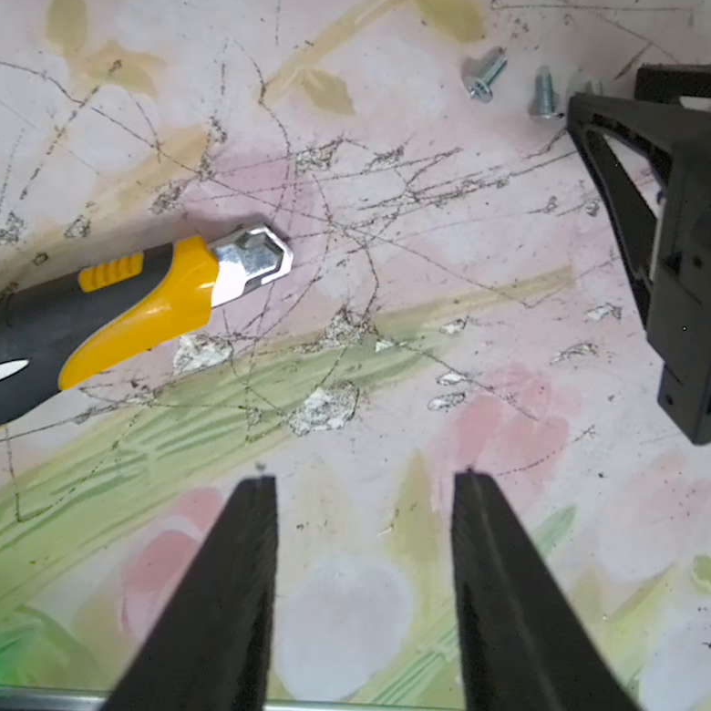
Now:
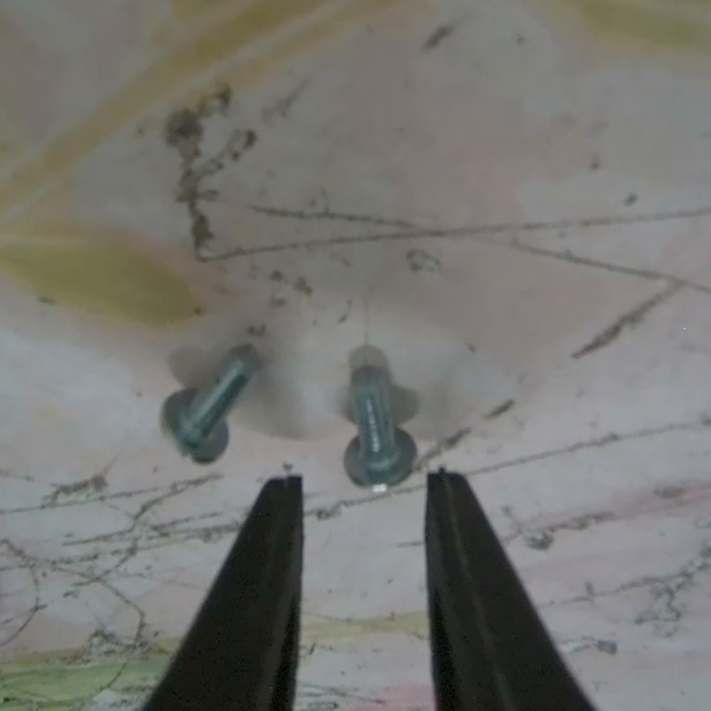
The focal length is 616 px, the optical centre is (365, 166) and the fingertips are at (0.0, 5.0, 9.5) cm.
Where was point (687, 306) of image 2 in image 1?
[652, 55]
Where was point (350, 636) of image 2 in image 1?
[489, 307]
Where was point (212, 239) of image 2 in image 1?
out of view
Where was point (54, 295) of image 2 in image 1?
[428, 20]
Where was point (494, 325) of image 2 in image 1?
[589, 58]
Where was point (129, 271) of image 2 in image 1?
[463, 11]
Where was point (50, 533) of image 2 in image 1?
[355, 198]
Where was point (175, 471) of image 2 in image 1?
[440, 145]
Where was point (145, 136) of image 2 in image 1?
out of view
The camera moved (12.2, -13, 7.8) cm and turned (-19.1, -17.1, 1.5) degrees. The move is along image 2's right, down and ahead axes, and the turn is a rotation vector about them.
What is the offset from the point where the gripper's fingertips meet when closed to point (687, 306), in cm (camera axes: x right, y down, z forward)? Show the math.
Same point in image 1: (652, 55)
Lens distortion: small
Corrected for the turn = (652, 55) rotated by (19.1, 17.1, -1.5) degrees = (988, -257)
Disparity in y = -257 − 306 = -563 px
Pixels from centre = -257 − 166 = -423 px
Depth = (focal length × move down − pixels from centre × move ahead) / disparity = (616 × (-13) − (-423) × 7.8) / (-563) = (-8008 − (-3299.4)) / (-563) = -4708.6 / (-563) = 8.4 cm
Right of the camera = (x − centre x) × depth / focal length = (687 − 365) × 8.4 / 616 = 4.4 cm
Down from the camera = (y − centre y) × depth / focal length = (306 − 166) × 8.4 / 616 = 1.9 cm
Offset = (right, down, depth) − fingertips = (4.4, 1.9, 8.4) − (0.0, 5.0, 9.5) = (4.4, -3.1, -1.1) cm
If I closed now, would that point be between the fingertips? no
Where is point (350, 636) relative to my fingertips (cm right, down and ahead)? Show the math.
Same point in image 1: (489, 307)
Lens distortion: small
Corrected for the turn = (489, 307) rotated by (19.1, 17.1, -1.5) degrees = (697, 95)
Disparity in y = 95 − 636 = -541 px
Pixels from centre = 95 − 166 = -71 px
Depth = (focal length × move down − pixels from centre × move ahead) / disparity = (616 × (-13) − (-71) × 7.8) / (-541) = (-8008 − (-553.8)) / (-541) = -7454.2 / (-541) = 13.8 cm
Right of the camera ≈ -0.3 cm
Down from the camera ≈ 9.9 cm
Offset = (right, down, depth) − fingertips = (-0.3, 9.9, 13.8) − (0.0, 5.0, 9.5) = (-0.3, 4.9, 4.3) cm
If I closed now, would that point be between the fingertips? no
